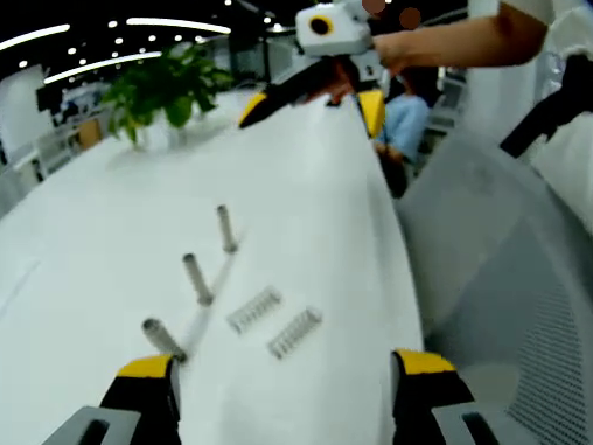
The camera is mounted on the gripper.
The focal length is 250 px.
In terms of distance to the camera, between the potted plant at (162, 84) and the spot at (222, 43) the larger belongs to the spot at (222, 43).
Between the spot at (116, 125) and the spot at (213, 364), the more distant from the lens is the spot at (116, 125).
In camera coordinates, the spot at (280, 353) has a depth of 17.9 cm.
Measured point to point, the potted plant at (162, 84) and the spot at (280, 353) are 64.1 cm apart.
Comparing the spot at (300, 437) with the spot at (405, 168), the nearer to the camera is the spot at (300, 437).
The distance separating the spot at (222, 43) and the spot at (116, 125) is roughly 513.1 cm.
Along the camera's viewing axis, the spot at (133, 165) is 53.6 cm out.
